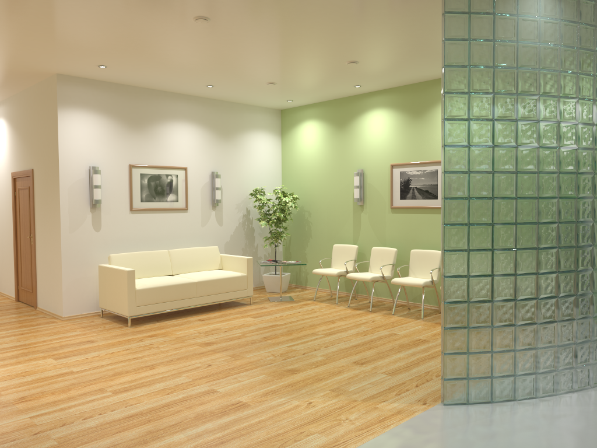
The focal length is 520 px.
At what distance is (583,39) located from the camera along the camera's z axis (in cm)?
417

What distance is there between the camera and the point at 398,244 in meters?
8.03

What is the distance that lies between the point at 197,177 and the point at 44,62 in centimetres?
288

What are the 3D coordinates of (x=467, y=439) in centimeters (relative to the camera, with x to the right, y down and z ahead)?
(112, 143, 343)

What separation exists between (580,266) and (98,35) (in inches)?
202

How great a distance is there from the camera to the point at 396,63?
21.8 feet

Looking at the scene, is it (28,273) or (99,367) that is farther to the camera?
(28,273)

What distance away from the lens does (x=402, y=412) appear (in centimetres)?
389

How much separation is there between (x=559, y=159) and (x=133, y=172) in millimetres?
5844

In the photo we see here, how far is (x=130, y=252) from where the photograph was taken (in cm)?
776

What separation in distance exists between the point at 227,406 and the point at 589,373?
3.01 m

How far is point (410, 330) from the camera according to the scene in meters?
6.36

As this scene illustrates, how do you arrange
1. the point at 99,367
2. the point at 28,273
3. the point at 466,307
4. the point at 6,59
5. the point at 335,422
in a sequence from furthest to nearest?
the point at 28,273, the point at 6,59, the point at 99,367, the point at 466,307, the point at 335,422

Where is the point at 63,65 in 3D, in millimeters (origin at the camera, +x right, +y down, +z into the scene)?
(-2992, -2013, 6576)

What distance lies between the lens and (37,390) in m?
4.41

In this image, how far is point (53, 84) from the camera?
7.05 m

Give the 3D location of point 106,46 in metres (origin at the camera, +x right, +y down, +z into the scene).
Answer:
(-2.15, -1.99, 5.79)

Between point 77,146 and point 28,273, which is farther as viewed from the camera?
point 28,273

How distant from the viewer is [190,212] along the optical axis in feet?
27.8

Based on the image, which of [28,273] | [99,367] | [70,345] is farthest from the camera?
[28,273]

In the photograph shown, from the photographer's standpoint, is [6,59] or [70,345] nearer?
[70,345]

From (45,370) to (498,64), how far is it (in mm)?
4837

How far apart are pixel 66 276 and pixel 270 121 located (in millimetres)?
4530
